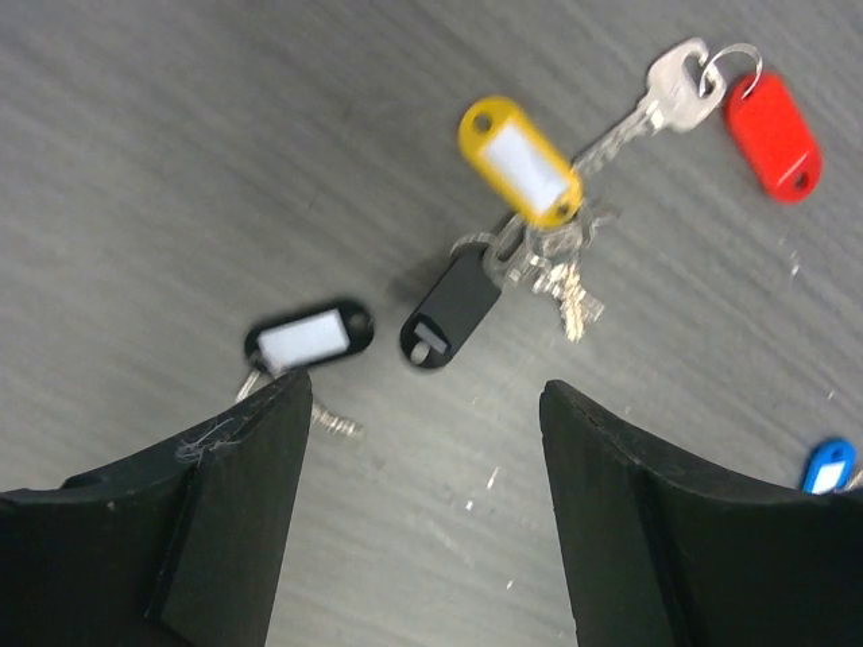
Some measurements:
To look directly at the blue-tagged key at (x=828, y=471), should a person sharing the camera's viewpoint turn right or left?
Right.

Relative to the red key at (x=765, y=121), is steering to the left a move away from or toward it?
Away from.

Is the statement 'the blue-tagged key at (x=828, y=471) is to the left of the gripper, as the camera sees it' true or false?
False.

